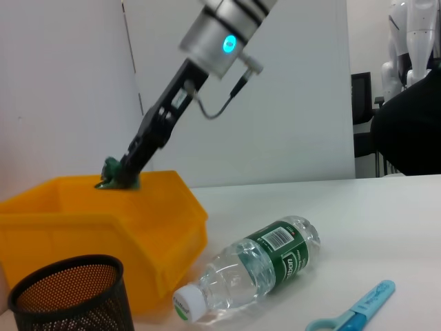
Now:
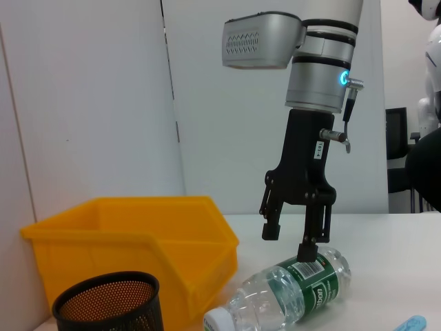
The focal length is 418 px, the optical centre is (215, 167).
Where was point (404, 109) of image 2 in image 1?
[369, 73]
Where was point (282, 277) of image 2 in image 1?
[252, 249]
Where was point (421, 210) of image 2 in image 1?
[385, 173]
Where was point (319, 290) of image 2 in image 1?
[289, 260]
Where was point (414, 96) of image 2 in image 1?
[378, 61]
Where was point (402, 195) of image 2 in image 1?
[368, 159]
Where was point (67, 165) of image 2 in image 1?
[21, 144]
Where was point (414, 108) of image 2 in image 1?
[378, 72]
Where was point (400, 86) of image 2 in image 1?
[364, 51]
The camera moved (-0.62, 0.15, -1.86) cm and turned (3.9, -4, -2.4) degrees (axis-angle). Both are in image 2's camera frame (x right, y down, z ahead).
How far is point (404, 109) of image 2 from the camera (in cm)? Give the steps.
In image 1: (369, 73)
Lens distortion: small
Corrected for the turn = (369, 73) rotated by (-3.9, 4, 2.4) degrees = (404, 107)
Disparity in y = 107 - 109 = -2 px, too small to triangulate
Depth by eye: about 254.0 cm
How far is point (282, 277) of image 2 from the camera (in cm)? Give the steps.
In image 1: (252, 249)
Lens distortion: small
Corrected for the turn = (252, 249) rotated by (-3.9, 4, 2.4) degrees = (278, 282)
Disparity in y = 282 - 277 = 5 px, too small to triangulate
Depth by eye: about 43.1 cm
